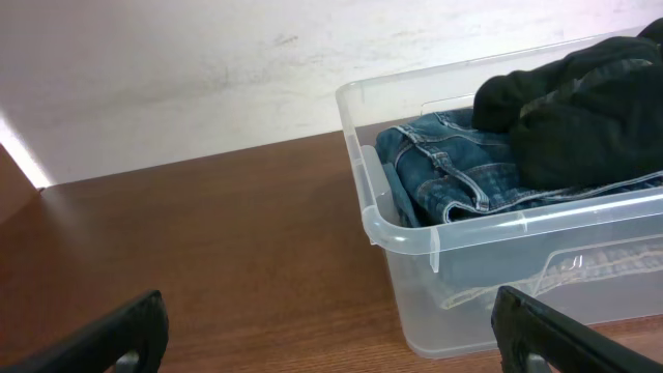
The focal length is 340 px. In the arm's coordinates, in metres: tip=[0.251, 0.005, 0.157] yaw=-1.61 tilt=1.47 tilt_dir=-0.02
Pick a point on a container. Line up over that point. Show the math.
Container: at (574, 252)
Where the gripper would land: below the picture
Offset right in the picture ≈ 0.129 m
Offset up in the picture ≈ 0.080 m
Picture right, in the arm's axes = (cos(yaw), sin(yaw)) = (cos(-1.61), sin(-1.61)) = (-0.039, -0.999)
Picture up, in the arm's axes = (-sin(yaw), cos(yaw)) = (0.999, -0.039)
Move = offset right · picture right + offset up · picture up = 0.129 · (-0.039, -0.999) + 0.080 · (0.999, -0.039) = (0.075, -0.132) m
New position = tip + move = (0.251, 0.005) + (0.075, -0.132) = (0.326, -0.127) m
Length of the move = √(0.075² + (-0.132)²) = 0.152 m
Lined up before the move (within 0.02 m)? 0.152 ≥ 0.02, so no
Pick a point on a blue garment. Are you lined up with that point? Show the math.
Blue garment: at (448, 161)
Where the gripper would land: below the picture
Offset right in the picture ≈ 0.084 m
Offset up in the picture ≈ 0.173 m
Picture right, in the arm's axes = (cos(yaw), sin(yaw)) = (cos(-1.61), sin(-1.61)) = (-0.039, -0.999)
Picture up, in the arm's axes = (-sin(yaw), cos(yaw)) = (0.999, -0.039)
Move = offset right · picture right + offset up · picture up = 0.084 · (-0.039, -0.999) + 0.173 · (0.999, -0.039) = (0.170, -0.091) m
New position = tip + move = (0.251, 0.005) + (0.170, -0.091) = (0.421, -0.086) m
Length of the move = √(0.170² + (-0.091)²) = 0.193 m
Lined up (within 0.02 m)? 0.193 ≥ 0.02, so no
